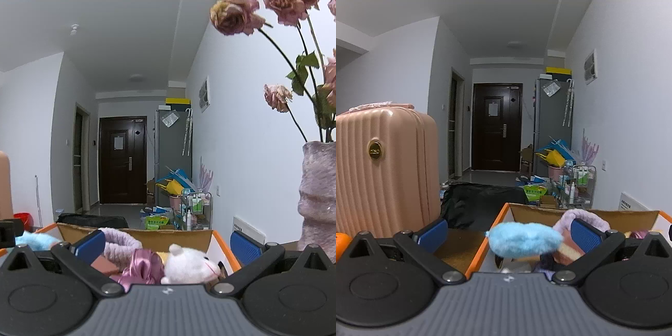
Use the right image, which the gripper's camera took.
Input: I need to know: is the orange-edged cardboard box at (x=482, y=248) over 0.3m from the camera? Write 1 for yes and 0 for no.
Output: 0
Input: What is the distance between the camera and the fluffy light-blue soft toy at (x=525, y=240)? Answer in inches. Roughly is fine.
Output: 7in
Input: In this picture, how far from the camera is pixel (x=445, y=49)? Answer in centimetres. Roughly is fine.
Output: 256cm
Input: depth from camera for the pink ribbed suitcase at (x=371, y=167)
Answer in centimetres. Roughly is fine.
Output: 23cm
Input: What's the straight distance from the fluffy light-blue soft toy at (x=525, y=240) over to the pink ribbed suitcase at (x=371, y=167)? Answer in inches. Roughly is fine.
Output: 9in
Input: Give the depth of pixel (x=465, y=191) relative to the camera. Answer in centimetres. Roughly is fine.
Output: 110cm
